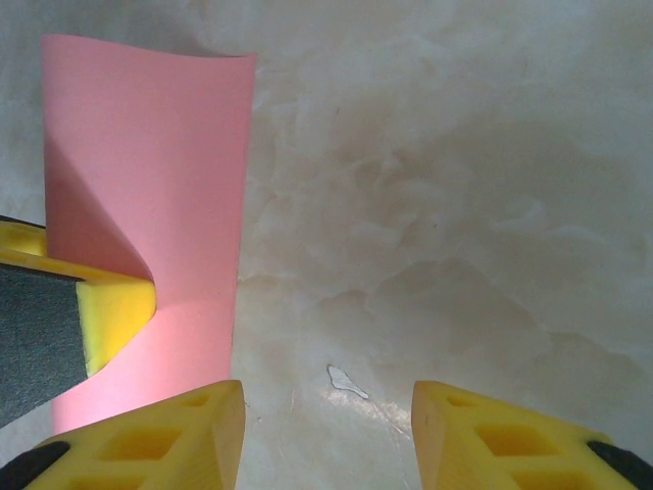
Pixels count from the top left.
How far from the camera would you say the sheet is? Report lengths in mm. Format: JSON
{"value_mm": 160}
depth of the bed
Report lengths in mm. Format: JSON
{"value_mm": null}
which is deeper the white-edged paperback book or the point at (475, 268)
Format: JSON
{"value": null}
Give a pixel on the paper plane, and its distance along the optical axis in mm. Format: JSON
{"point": null, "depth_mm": null}
